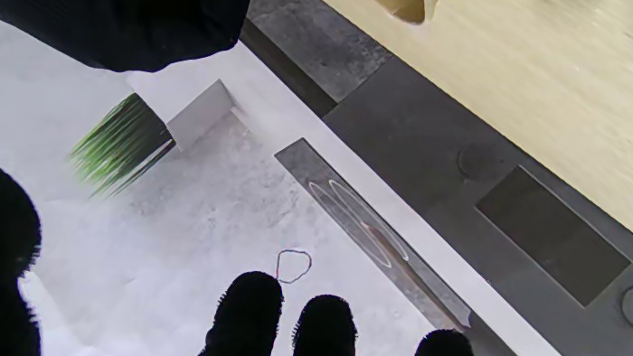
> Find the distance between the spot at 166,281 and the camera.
Somewhere near 48.0cm.
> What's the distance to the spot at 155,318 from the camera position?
It's 47.0cm away.
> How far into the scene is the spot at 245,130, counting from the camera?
That's 51.8cm.
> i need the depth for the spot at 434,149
About 48.6cm from the camera.
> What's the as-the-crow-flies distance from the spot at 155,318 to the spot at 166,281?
Straight line: 3.8cm.
